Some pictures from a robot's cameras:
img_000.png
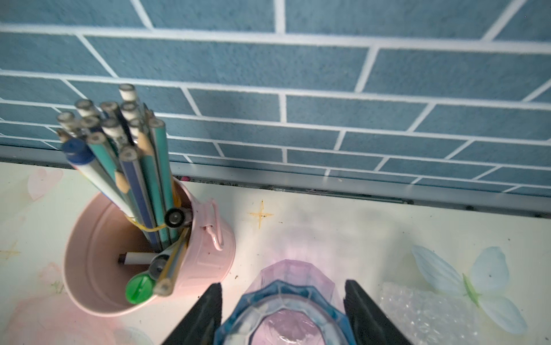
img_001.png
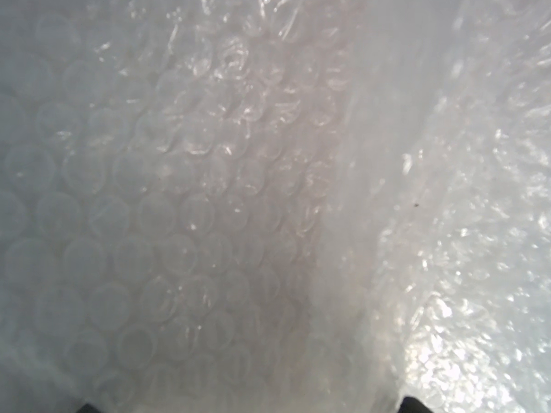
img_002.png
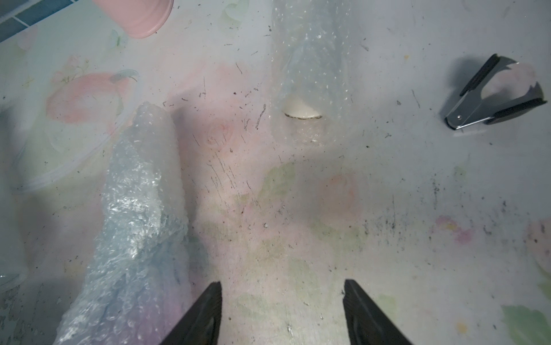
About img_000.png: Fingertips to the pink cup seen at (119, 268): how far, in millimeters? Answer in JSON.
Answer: {"result_mm": 157}
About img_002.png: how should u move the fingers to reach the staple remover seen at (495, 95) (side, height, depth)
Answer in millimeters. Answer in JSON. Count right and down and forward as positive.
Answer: {"right_mm": 192, "down_mm": -73, "forward_mm": 123}
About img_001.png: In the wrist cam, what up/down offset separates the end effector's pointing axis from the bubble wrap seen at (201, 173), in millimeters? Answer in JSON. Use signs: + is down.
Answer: {"down_mm": -61}
